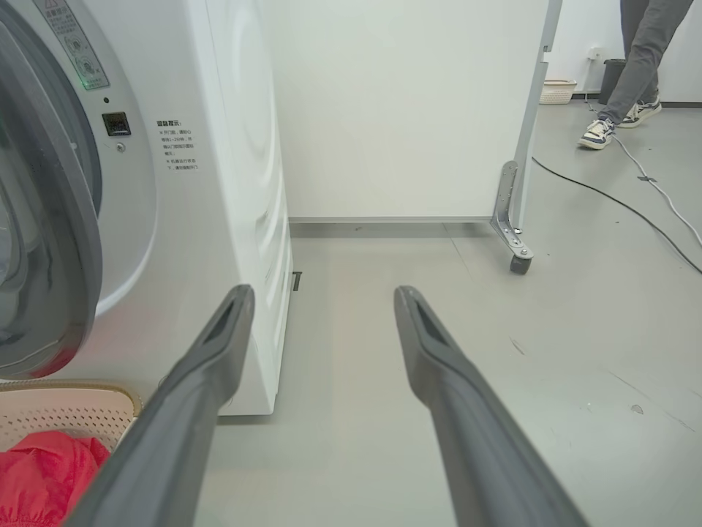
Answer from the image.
[request] point <605, 193> vs point <464, 85>, which is further away
[reply] Point <605, 193>.
[request] how far point <605, 193> from point <180, 28>
Measure in cm.
[reply] Approx. 155.7 cm.
[request] Out of point <180, 28> and point <376, 201>, which is closer in?
[reply] Point <180, 28>.
[request] Point <522, 77> is how far from the camera (cm)?
[reply] Approx. 85.7 cm.
[request] What is the depth value of point <245, 257> (cm)?
[reply] Approx. 40.4 cm.
[request] what depth is point <387, 256> at
Measure in cm.
[reply] Approx. 103.1 cm.
[request] How far is point <464, 85> from point <376, 201> (cm)?
[reply] Approx. 33.0 cm.
[request] Estimate, in the real 3D scene, the distance from point <387, 256> to point <522, 77>. Measure in cm.
[reply] Approx. 50.7 cm.
